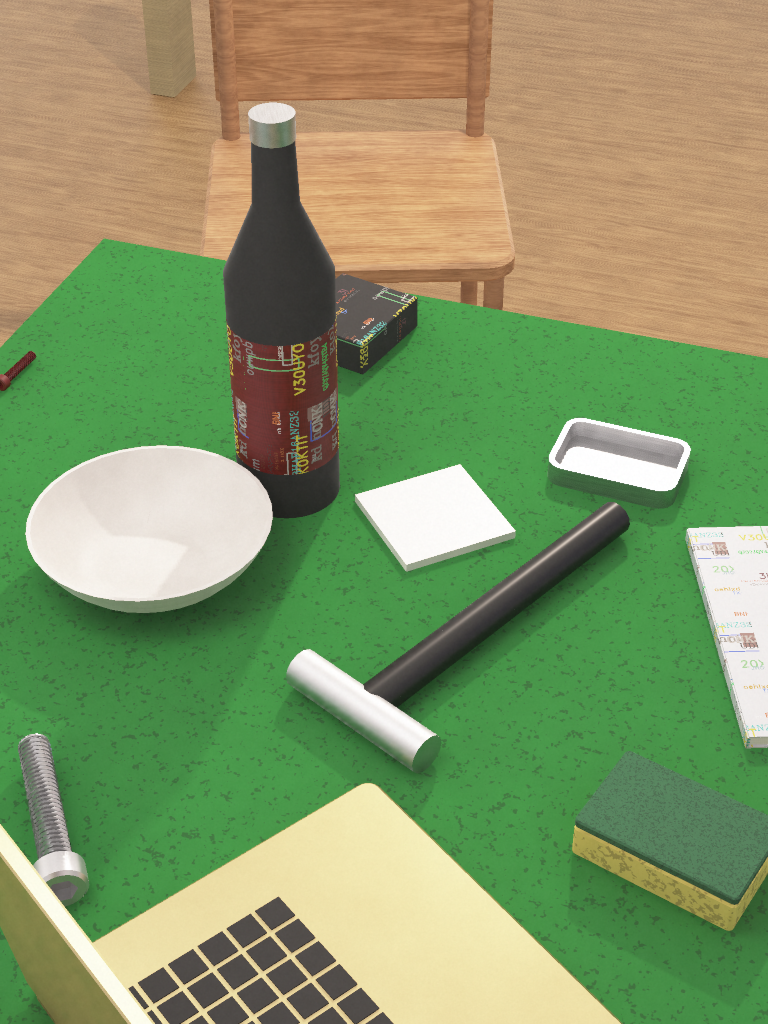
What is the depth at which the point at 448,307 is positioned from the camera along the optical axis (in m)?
1.428

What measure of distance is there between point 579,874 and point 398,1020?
0.149m

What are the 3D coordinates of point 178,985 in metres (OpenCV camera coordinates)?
(-0.110, 0.253, 0.879)

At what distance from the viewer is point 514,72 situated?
383.6 centimetres

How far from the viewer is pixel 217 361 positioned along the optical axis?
1363 millimetres

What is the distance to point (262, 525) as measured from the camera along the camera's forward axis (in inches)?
44.92

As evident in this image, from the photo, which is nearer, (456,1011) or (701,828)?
(456,1011)

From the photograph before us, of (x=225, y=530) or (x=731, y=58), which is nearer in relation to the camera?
(x=225, y=530)

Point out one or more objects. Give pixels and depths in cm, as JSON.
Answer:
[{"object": "bolt", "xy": [50, 822], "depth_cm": 95.1}, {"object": "tile", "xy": [434, 517], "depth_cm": 119.4}]

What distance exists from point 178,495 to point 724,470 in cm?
41.1

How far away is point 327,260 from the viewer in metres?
1.106

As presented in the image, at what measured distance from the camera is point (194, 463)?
1195 mm

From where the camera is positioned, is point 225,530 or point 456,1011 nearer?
point 456,1011

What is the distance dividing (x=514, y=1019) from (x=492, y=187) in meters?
1.743

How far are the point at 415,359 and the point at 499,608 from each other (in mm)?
335

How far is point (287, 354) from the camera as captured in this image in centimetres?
111.4

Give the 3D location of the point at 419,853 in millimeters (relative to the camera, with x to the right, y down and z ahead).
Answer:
(20, 197, 948)

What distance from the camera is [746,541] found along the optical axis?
1167 millimetres
